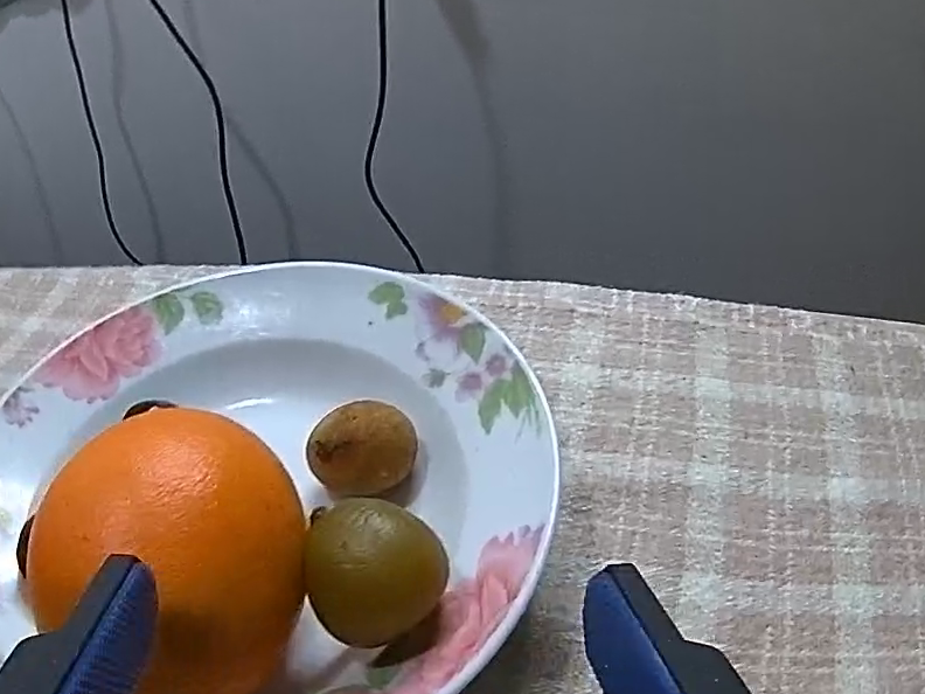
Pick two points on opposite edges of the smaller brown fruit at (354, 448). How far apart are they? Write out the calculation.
True size ≈ 3.1 cm
Edge pixels: (306, 450), (419, 446)
Size in the image = √((419 − 306)² + (450 − 446)²) = 113 px
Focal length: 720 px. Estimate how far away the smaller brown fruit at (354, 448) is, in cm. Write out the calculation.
Distance from the camera = focal length × true size ÷ size in the image = 720 × 3.1 ÷ 113 = 19.8 cm
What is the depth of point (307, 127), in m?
0.458
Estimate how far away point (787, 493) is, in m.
0.188
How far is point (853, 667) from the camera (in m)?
0.144
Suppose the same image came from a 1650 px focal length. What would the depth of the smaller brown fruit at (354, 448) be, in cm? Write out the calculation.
Distance from the camera = focal length × true size ÷ size in the image = 1650 × 3.1 ÷ 113 = 45.3 cm
